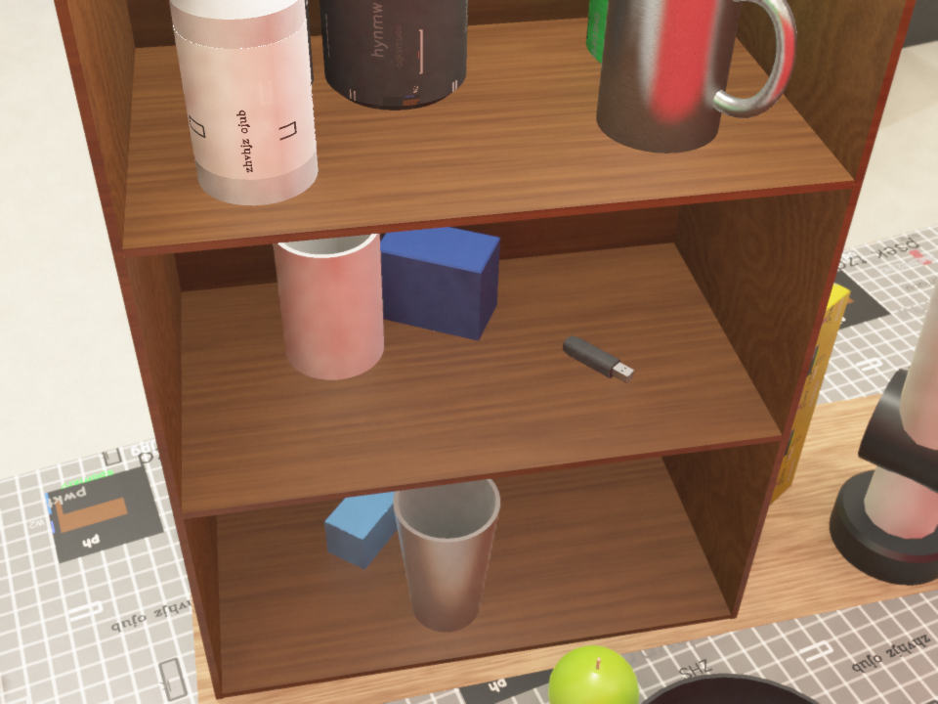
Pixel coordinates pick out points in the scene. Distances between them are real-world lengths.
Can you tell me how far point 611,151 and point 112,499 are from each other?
52.8 centimetres

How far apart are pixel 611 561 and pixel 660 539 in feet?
0.15

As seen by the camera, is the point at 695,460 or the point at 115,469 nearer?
the point at 695,460

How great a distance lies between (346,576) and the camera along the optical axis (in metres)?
0.85

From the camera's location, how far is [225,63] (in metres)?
0.51

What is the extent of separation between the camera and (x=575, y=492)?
3.016 ft

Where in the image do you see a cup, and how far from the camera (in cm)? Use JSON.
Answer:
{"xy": [447, 562], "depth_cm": 74.9}

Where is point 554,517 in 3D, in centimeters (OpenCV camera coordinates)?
(6.8, 13.2, 89.9)

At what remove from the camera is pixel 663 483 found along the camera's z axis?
928mm

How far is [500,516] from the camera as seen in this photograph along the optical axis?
898 mm

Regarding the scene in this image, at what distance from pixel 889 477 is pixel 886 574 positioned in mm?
79

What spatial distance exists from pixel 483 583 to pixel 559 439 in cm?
15.3

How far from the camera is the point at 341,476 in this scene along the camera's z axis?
2.214ft

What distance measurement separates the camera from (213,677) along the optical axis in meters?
0.76

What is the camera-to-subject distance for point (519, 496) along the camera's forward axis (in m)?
0.92

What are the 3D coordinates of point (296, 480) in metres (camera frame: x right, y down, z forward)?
(-0.103, 0.077, 0.672)

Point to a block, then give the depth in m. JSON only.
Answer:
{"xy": [440, 280], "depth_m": 0.747}

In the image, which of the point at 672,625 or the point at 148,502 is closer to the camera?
the point at 672,625

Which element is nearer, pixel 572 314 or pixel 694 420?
pixel 694 420
